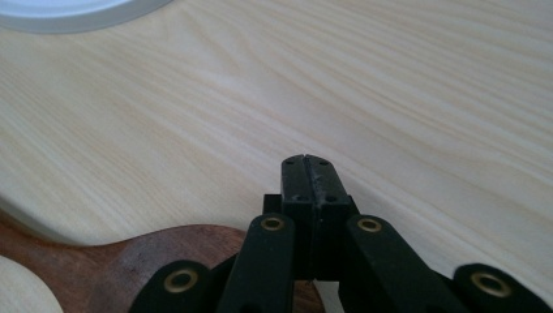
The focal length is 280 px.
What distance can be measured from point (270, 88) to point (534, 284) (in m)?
0.15

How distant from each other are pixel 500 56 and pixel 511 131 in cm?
5.0

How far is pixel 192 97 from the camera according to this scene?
16.3 cm

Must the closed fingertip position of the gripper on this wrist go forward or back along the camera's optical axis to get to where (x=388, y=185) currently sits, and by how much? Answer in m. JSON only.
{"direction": "forward", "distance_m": 0.026}

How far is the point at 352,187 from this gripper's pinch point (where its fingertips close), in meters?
0.04

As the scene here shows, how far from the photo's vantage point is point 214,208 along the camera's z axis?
0.14m

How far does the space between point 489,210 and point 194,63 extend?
17.5 cm

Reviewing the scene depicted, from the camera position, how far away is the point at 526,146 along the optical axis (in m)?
0.14

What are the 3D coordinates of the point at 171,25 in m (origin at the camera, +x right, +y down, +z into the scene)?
(-0.069, -0.086, 0.186)

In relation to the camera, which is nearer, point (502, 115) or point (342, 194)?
point (342, 194)

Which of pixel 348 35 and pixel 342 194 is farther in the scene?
pixel 348 35

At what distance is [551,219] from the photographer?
129 millimetres

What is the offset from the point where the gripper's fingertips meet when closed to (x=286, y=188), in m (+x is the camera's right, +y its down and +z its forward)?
(-0.006, 0.003, -0.029)

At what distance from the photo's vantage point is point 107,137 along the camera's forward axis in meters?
0.15

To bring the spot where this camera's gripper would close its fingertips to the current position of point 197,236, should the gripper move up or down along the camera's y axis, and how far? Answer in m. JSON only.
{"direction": "down", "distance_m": 0.023}

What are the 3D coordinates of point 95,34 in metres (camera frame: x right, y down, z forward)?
(-0.118, -0.080, 0.185)

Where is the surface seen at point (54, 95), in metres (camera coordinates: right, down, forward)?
(-0.131, -0.036, 0.166)

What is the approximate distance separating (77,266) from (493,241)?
17.1 centimetres

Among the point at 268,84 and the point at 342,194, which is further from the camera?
the point at 268,84

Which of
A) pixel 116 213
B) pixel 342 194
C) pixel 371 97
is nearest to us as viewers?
pixel 342 194

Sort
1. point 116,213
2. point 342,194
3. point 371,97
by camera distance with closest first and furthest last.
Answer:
1. point 342,194
2. point 116,213
3. point 371,97

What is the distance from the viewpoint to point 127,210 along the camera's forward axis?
137mm

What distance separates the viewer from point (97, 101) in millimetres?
164

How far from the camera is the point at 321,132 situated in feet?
0.49

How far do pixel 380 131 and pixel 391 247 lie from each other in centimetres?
9.8

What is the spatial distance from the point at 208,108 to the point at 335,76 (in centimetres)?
7.6

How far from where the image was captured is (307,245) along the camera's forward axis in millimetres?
77
